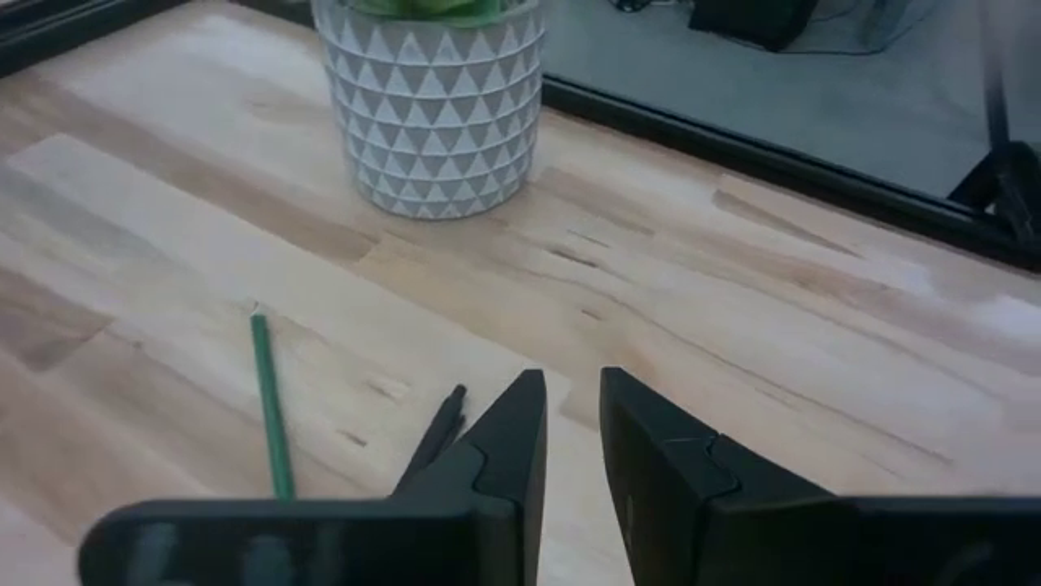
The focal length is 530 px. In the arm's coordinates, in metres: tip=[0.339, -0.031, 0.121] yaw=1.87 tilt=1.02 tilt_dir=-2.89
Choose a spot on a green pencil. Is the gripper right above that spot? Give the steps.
Green pencil: pixel (257, 323)
Spot straight below the gripper: (523, 546)
Gap right in the picture: about -0.146 m
Gap up in the picture: about 0.111 m
Picture right, in the arm's axes = (cos(yaw), sin(yaw)) = (cos(1.87), sin(1.87)) = (-0.295, 0.956)
Picture up, in the arm's axes = (-sin(yaw), cos(yaw)) = (-0.956, -0.295)
Move = gap right * picture right + gap up * picture up = -0.146 * (-0.295, 0.956) + 0.111 * (-0.956, -0.295) = (-0.063, -0.172) m
Target = tip + move = (0.339, -0.031) + (-0.063, -0.172) = (0.276, -0.203) m
Distance to move = sqrt((-0.063)^2 + (-0.172)^2) = 0.183 m
Lined up (within 0.02 m)? 0.183 >= 0.02, so no
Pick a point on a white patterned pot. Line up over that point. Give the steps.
White patterned pot: pixel (435, 83)
Spot straight below the gripper: (523, 546)
Gap right in the picture: about -0.052 m
Gap up in the picture: about 0.200 m
Picture right, in the arm's axes = (cos(yaw), sin(yaw)) = (cos(1.87), sin(1.87)) = (-0.295, 0.956)
Picture up, in the arm's axes = (-sin(yaw), cos(yaw)) = (-0.956, -0.295)
Move = gap right * picture right + gap up * picture up = -0.052 * (-0.295, 0.956) + 0.200 * (-0.956, -0.295) = (-0.176, -0.109) m
Target = tip + move = (0.339, -0.031) + (-0.176, -0.109) = (0.163, -0.140) m
Distance to move = sqrt((-0.176)^2 + (-0.109)^2) = 0.207 m
Lined up already (within 0.02 m)? 0.207 >= 0.02, so no
